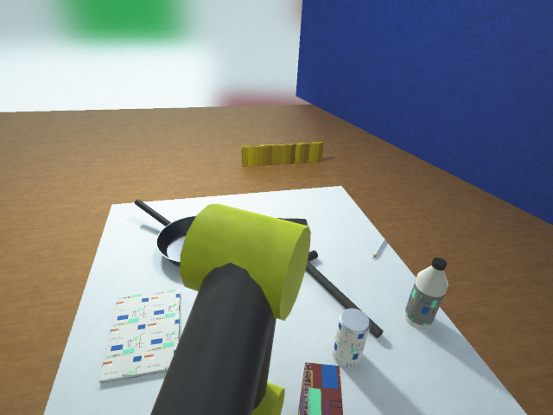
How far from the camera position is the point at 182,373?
276 mm

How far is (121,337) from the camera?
2.550 ft

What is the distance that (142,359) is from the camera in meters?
0.734

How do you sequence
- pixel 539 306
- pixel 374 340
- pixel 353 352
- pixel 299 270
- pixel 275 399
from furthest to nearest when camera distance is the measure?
pixel 539 306 > pixel 374 340 > pixel 353 352 > pixel 275 399 > pixel 299 270

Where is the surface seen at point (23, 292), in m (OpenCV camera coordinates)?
(-1.372, 0.462, 1.827)

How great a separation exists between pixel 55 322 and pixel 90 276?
3.261 feet

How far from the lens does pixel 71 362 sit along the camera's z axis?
0.732 m

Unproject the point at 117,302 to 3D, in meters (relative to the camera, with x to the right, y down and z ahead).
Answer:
(-0.409, 0.243, 0.864)

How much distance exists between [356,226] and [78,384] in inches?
36.17

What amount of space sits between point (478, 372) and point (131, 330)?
0.797 meters

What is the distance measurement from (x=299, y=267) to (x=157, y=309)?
598mm

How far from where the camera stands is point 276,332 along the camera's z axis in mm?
819

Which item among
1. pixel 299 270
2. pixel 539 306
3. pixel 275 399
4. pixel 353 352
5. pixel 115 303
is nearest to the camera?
pixel 299 270

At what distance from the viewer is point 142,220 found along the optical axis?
1192 mm

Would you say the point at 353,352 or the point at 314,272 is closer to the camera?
the point at 353,352

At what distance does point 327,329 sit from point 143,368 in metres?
0.427

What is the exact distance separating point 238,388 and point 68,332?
5.675 ft

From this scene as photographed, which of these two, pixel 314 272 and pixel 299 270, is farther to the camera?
pixel 314 272

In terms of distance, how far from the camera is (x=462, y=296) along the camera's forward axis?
6.332ft

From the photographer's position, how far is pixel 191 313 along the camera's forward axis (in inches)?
12.83

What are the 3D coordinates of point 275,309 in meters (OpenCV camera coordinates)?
(-0.001, 0.103, 0.339)

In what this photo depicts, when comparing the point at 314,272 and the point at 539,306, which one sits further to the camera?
the point at 539,306

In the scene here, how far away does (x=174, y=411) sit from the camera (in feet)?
0.839
